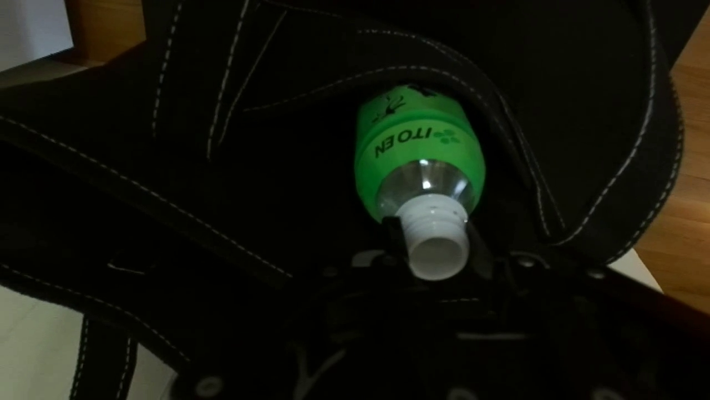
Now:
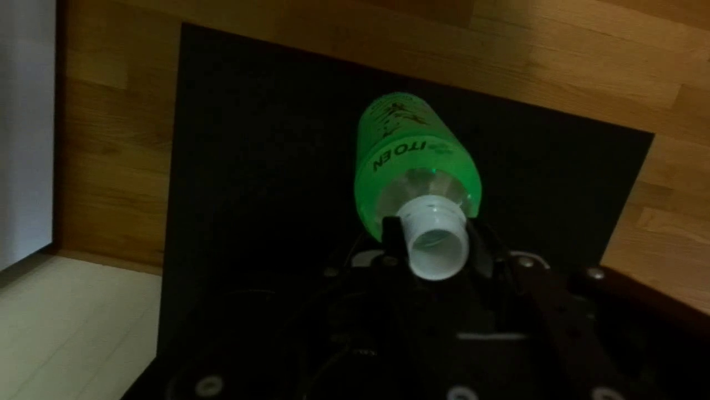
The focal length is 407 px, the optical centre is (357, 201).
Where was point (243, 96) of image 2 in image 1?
out of view
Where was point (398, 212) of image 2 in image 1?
moved
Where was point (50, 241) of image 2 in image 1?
[71, 45]
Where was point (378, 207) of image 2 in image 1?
moved
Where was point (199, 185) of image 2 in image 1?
out of view
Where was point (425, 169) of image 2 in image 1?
moved
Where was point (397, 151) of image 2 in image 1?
moved
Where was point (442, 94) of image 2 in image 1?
out of view
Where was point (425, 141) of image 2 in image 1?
moved
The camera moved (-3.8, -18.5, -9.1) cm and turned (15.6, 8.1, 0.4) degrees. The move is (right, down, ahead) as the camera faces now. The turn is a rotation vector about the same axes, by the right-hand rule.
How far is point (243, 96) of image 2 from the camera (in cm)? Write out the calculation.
In image 1: out of view, so can't triangulate
Depth by eye ~ 45.5 cm
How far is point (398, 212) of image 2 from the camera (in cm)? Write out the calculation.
In image 1: it moved, so can't triangulate
Depth by eye ~ 18.2 cm
